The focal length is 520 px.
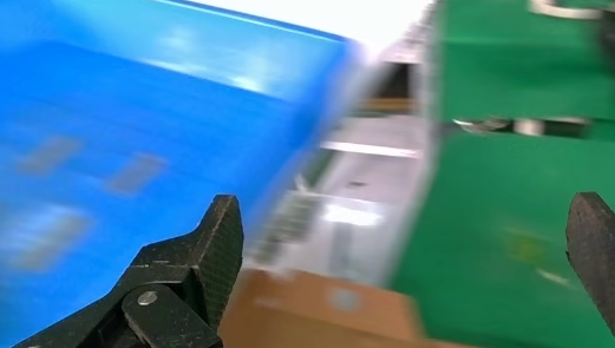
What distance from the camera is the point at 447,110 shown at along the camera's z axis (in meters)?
1.407

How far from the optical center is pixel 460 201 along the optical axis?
2.464ft

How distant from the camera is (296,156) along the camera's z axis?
14.39 inches

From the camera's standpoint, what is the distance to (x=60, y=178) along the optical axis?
0.382 metres

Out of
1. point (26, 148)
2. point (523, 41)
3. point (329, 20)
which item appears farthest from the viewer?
point (523, 41)

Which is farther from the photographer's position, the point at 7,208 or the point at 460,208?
the point at 460,208

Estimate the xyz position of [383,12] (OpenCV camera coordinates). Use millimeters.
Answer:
(98, -207, 652)

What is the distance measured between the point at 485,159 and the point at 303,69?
0.478m

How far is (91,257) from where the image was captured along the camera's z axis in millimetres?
324

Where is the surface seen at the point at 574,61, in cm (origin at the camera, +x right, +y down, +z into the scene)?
(68.0, -28.7, 123.7)

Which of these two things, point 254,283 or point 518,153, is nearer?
point 254,283

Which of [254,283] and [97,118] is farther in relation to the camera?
[254,283]

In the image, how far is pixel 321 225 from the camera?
951 mm

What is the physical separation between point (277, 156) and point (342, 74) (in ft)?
0.416

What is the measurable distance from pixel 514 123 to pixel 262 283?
106.5cm

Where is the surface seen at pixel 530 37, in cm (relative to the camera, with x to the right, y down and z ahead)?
(56.9, -35.0, 125.1)

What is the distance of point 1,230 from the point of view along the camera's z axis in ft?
1.121

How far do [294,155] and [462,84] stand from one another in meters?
1.113

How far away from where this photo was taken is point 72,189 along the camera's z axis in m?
0.375

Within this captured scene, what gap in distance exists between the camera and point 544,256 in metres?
0.635

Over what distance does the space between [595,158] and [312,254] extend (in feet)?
1.632

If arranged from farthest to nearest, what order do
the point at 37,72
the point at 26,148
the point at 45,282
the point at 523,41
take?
the point at 523,41 → the point at 37,72 → the point at 26,148 → the point at 45,282

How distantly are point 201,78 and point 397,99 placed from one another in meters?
1.489
